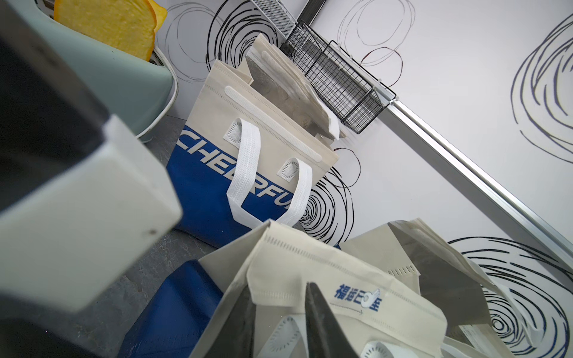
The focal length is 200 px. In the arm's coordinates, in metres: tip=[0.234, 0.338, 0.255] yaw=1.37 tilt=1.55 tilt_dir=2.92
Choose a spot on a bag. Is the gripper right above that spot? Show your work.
Bag: pixel (247, 164)
Spot straight below the gripper: (273, 300)
Error right in the picture ~ -0.029 m
Error up in the picture ~ 0.140 m
Picture right, in the arm's axes = (cos(yaw), sin(yaw)) = (cos(1.37), sin(1.37)) = (0.199, 0.980)
Picture up, in the arm's axes = (-sin(yaw), cos(yaw)) = (-0.980, 0.199)
Move = error right * picture right + error up * picture up = -0.029 * (0.199, 0.980) + 0.140 * (-0.980, 0.199) = (-0.143, -0.001) m
Target = tip + move = (0.234, 0.338) + (-0.143, -0.001) = (0.091, 0.337) m
Length of the move = sqrt((-0.143)**2 + (-0.001)**2) = 0.143 m
Lined up (within 0.02 m)? 0.143 >= 0.02, so no
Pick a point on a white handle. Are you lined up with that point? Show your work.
White handle: pixel (249, 147)
Spot straight below the gripper: (273, 300)
Error right in the picture ~ -0.036 m
Error up in the picture ~ 0.149 m
Picture right, in the arm's axes = (cos(yaw), sin(yaw)) = (cos(1.37), sin(1.37)) = (0.199, 0.980)
Picture up, in the arm's axes = (-sin(yaw), cos(yaw)) = (-0.980, 0.199)
Move = error right * picture right + error up * picture up = -0.036 * (0.199, 0.980) + 0.149 * (-0.980, 0.199) = (-0.153, -0.006) m
Target = tip + move = (0.234, 0.338) + (-0.153, -0.006) = (0.081, 0.332) m
Length of the move = sqrt((-0.153)**2 + (-0.006)**2) = 0.153 m
Lined up (within 0.02 m)? 0.153 >= 0.02, so no
